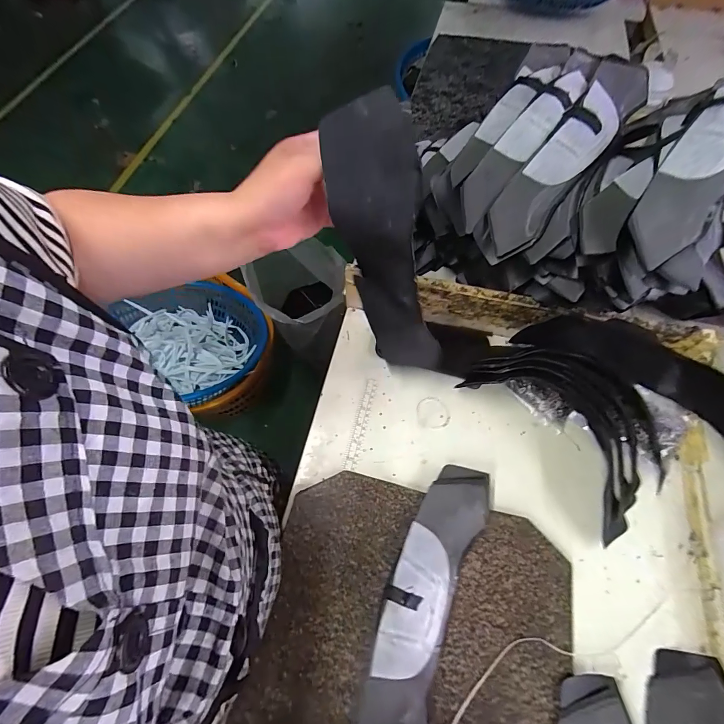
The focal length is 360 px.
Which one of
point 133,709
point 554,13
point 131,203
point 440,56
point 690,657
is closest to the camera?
point 133,709

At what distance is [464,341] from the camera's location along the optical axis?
579mm

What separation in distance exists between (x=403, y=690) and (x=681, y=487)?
435mm

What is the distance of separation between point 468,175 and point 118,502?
500 mm

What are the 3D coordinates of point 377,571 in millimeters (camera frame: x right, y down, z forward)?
(18, 247, 420)

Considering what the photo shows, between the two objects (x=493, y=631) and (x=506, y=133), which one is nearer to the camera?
(x=493, y=631)

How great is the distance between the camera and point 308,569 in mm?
423

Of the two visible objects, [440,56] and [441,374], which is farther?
[440,56]

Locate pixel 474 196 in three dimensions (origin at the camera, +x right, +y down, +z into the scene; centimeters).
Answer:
(15.0, -22.0, 47.4)

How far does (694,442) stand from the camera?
503mm

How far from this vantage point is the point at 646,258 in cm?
40.1

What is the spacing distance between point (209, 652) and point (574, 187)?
0.603 m

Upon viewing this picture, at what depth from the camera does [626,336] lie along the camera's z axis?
495 mm

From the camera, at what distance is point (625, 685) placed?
0.382 m

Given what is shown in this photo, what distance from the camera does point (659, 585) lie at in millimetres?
428

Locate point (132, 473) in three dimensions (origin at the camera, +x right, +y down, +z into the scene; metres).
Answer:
(-0.127, 0.062, 0.197)

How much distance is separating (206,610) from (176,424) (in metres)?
0.134

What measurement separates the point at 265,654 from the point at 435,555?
0.213m

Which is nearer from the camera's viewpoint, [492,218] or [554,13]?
[492,218]

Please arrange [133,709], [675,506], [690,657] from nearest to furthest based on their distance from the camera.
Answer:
[133,709], [690,657], [675,506]

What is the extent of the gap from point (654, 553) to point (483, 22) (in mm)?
1557

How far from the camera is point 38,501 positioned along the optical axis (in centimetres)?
15.7

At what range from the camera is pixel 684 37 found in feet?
3.472
